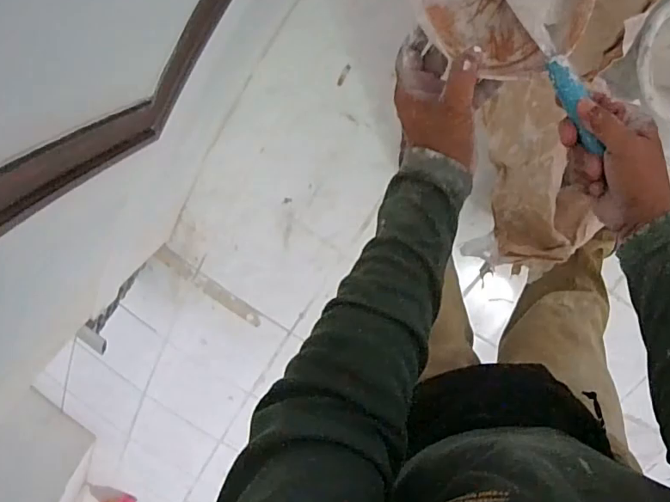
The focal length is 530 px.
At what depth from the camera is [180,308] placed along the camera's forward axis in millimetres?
1493

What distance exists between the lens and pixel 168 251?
1.412 meters

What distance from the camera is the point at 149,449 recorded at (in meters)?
1.864

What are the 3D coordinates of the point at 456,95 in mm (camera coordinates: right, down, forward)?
(92, -120, 391)

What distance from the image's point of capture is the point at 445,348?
640 mm

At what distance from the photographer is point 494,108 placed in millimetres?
887

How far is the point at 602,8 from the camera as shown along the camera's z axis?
0.602 metres

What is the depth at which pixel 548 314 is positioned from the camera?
788mm

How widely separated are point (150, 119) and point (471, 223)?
0.749 m

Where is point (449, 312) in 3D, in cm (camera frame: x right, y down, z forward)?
(14.6, 8.1, 68.1)

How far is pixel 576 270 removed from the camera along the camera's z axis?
0.996 metres

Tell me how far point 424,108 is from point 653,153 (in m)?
0.185

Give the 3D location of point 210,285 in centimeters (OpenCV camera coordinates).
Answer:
(-34.4, 9.8, 143.5)

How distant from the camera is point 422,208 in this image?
404 millimetres
